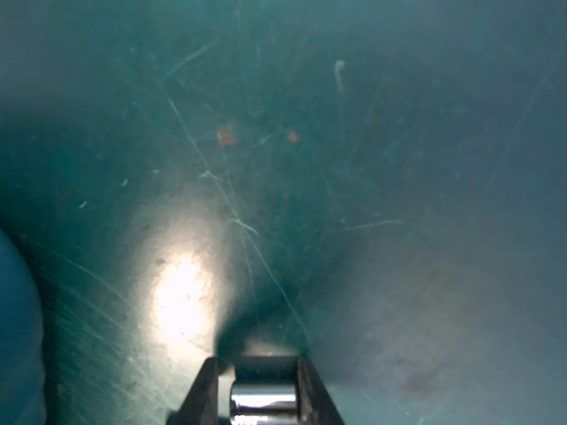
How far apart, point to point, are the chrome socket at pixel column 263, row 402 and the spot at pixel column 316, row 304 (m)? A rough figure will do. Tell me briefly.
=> About 0.03 meters, straight-line.
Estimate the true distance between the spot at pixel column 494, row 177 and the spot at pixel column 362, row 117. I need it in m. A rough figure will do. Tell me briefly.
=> roughly 0.04 meters
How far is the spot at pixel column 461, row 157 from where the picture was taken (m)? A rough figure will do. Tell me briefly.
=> The spot at pixel column 461, row 157 sits about 0.08 meters away.
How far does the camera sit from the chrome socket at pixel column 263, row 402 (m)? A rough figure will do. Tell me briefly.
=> 0.09 meters.
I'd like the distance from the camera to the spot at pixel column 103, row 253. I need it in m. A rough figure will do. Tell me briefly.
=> The spot at pixel column 103, row 253 sits about 0.08 meters away.
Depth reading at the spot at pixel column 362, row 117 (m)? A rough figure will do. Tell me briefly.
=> It's 0.08 meters away.
